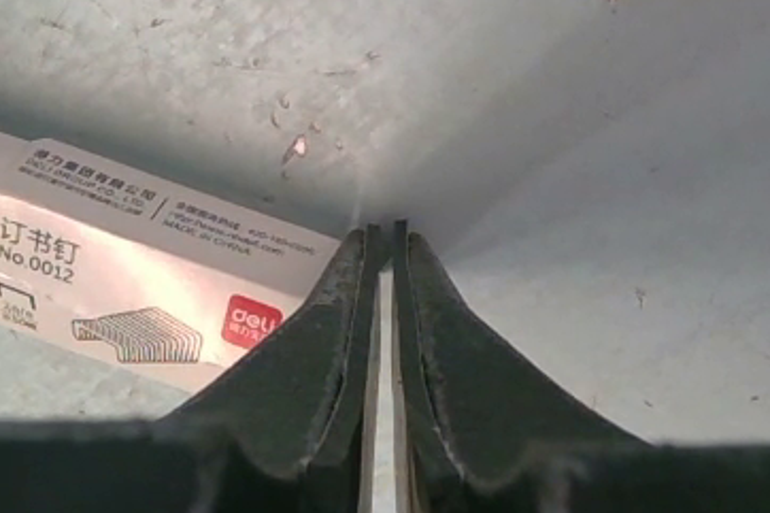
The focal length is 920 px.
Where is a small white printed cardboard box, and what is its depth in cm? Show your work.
Location: (113, 260)
Opposite edges: (35, 334), (88, 152)
Size in pixels = √((88 - 35)² + (334 - 152)²) = 190 px
Actual size ≈ 3.1 cm
Distance from the camera = focal length × actual size / size in pixels = 920 × 3.1 / 190 = 15.0 cm
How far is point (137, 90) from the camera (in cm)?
14.7
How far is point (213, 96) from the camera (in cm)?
14.4
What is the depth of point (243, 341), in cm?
14.0
